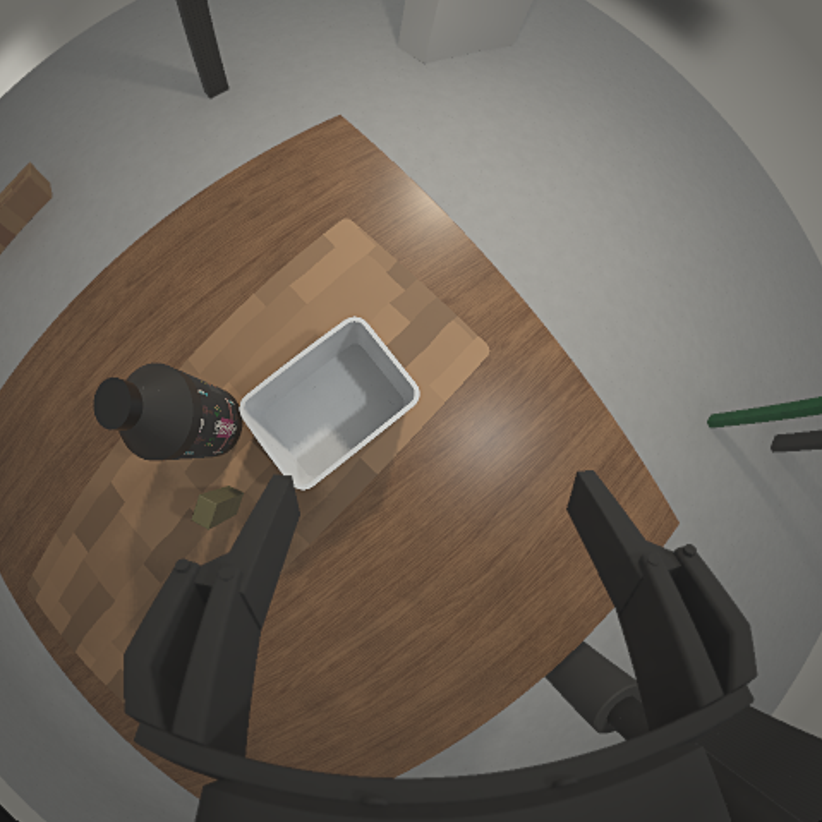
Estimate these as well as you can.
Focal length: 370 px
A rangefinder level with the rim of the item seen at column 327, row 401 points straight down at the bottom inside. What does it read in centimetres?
7 cm
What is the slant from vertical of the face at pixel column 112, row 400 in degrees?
90°
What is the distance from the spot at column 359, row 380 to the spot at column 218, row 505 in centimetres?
17 cm
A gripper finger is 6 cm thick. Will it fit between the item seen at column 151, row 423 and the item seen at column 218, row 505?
no
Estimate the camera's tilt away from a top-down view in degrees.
9°
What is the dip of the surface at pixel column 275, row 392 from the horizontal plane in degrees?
89°
